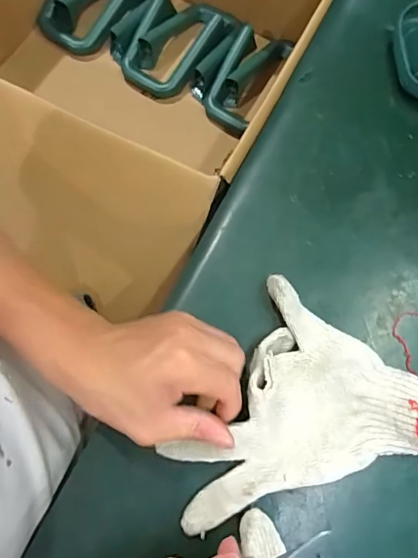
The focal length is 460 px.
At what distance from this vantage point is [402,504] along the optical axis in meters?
0.333

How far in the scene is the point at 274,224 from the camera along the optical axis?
40.0 centimetres

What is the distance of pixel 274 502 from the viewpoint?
1.114ft

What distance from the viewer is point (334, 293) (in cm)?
37.7

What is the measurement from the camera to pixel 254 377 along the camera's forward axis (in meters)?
0.327

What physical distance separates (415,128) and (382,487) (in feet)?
1.044

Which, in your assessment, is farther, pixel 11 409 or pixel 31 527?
pixel 31 527

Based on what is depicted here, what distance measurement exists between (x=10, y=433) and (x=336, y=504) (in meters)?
0.233

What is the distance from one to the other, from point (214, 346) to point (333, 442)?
118 millimetres

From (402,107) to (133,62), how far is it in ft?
1.580

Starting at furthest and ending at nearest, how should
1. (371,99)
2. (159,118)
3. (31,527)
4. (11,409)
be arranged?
(159,118), (371,99), (31,527), (11,409)

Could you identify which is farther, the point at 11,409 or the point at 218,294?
the point at 218,294

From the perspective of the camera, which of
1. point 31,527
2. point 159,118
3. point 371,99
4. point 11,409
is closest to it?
point 11,409

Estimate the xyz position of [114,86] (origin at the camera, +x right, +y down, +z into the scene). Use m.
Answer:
(-0.149, -0.320, 0.762)

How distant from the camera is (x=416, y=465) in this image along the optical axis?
0.334 metres

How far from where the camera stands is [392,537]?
0.330 meters

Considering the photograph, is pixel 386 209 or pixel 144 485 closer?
pixel 144 485

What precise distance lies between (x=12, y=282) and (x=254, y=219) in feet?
0.647

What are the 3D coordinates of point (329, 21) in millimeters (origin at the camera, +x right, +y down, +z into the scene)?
(131, -275, 460)

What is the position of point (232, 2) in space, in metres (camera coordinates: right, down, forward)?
(0.043, -0.455, 0.727)

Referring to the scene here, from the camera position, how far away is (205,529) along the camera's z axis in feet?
1.081

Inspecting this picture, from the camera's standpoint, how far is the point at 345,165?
0.405 meters

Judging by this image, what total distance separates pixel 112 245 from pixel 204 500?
26.7cm
